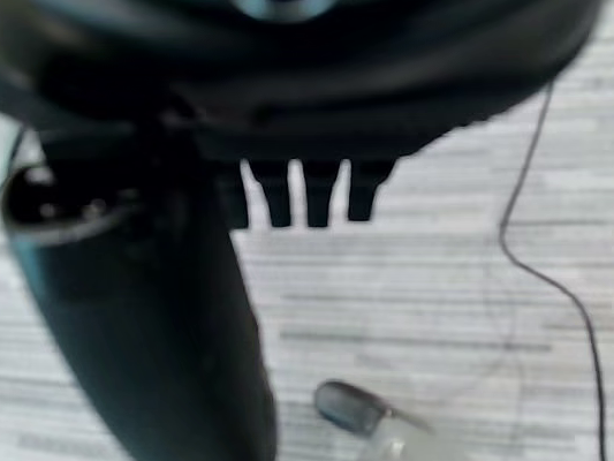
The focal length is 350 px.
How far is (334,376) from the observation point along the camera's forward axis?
0.61 metres

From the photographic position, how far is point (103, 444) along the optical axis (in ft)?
2.17

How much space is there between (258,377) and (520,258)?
0.65 m

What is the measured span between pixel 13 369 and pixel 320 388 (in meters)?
0.67

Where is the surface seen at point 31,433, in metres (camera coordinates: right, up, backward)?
(-0.545, -0.403, -0.699)

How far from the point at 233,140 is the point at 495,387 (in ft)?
2.10

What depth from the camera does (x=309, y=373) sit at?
2.034ft

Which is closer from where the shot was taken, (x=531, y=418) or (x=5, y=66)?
(x=5, y=66)

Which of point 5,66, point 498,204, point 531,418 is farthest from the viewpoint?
point 498,204

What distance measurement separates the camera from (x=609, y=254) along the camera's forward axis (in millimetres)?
586

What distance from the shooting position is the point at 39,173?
7.0 centimetres

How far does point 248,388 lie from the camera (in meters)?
0.09

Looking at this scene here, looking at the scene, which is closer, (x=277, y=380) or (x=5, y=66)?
(x=5, y=66)

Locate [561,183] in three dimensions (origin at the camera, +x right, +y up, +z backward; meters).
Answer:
(0.478, 0.088, -0.646)

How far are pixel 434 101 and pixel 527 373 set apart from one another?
643 mm

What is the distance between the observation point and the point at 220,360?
0.275ft

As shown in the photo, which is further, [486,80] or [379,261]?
[379,261]

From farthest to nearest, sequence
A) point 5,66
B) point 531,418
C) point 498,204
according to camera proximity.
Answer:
point 498,204 > point 531,418 > point 5,66

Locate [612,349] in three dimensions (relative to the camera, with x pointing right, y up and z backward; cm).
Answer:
(48.1, -18.8, -53.6)

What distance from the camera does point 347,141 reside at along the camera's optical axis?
0.229ft

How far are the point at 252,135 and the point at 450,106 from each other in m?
0.04

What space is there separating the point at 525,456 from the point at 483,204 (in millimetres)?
418

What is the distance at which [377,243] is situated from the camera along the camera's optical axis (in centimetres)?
67.6
